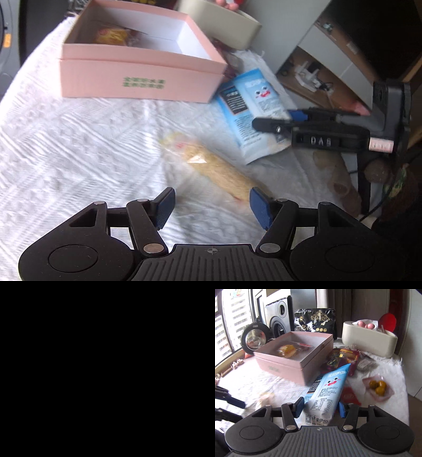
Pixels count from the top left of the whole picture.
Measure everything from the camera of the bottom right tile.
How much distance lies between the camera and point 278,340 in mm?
337

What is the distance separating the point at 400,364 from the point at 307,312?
0.486m

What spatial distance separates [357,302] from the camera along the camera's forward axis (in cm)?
56.7

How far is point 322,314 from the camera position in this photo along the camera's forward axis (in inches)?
14.87

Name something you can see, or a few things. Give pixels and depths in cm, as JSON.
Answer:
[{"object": "blue packet", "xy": [326, 391], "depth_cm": 13.8}]

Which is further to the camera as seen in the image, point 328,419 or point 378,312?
point 378,312

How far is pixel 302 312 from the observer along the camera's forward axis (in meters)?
0.410

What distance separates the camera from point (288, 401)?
19.8 centimetres

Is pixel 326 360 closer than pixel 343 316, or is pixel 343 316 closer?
pixel 326 360

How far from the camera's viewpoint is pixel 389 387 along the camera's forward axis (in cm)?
21.3

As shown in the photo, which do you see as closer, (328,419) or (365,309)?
(328,419)

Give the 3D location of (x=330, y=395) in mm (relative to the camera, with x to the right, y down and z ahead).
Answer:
(15, 27, 129)

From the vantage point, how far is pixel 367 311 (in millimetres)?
574

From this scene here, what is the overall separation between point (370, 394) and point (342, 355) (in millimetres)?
154

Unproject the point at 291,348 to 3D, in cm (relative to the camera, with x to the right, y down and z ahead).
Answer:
(-9.9, -9.7, 32.0)

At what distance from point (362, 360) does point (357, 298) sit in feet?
2.129

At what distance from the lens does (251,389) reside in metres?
0.224

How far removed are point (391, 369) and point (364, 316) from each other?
59.0 centimetres
